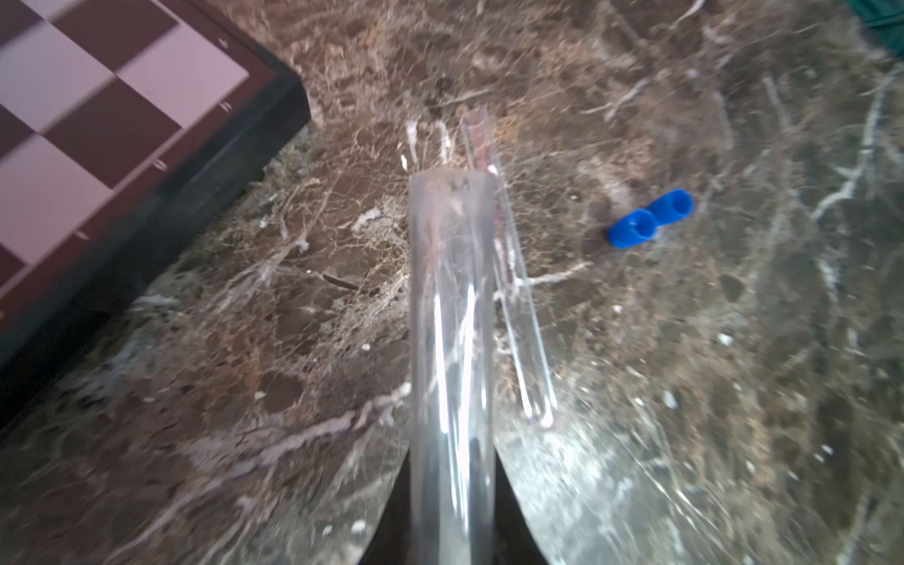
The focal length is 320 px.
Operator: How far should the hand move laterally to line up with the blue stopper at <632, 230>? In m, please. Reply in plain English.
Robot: 0.096 m to the right to line up with the blue stopper at <632, 230>.
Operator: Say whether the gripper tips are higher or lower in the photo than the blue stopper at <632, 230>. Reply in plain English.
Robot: In the photo, the gripper tips appear lower than the blue stopper at <632, 230>.
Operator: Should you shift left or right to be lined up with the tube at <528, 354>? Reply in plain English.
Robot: Right!
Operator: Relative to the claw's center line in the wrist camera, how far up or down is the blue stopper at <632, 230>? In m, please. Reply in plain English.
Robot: Shift 0.034 m up to line up.
